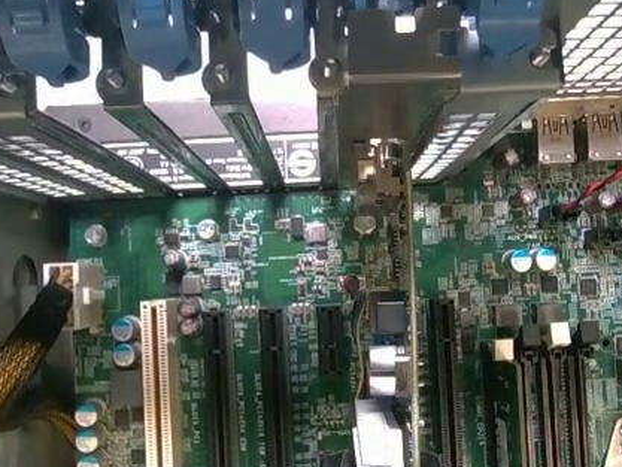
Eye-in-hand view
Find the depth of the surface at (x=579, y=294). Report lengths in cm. 21.6 cm or so.
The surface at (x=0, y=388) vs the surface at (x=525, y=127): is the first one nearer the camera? Yes.
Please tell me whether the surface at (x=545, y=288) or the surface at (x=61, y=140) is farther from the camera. The surface at (x=545, y=288) is farther.
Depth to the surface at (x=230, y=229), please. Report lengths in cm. I'd say 22.2 cm.
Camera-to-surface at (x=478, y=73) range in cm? Roughly 11.1 cm.
